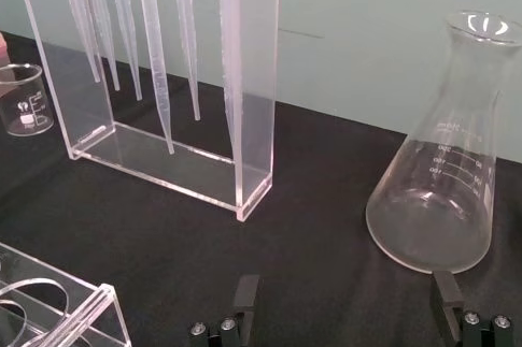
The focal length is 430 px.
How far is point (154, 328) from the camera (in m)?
0.221
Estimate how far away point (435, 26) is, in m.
0.587
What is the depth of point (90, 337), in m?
0.174
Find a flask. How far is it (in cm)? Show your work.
Location: (440, 187)
Edges: (420, 271), (468, 11)
Apparent size = sqrt((468 - 420)^2 + (271 - 11)^2) = 264 px
Physical size ≈ 15.7 cm
Distance from the camera = focal length * physical size / apparent size = 430 * 15.7 / 264 = 25.6 cm
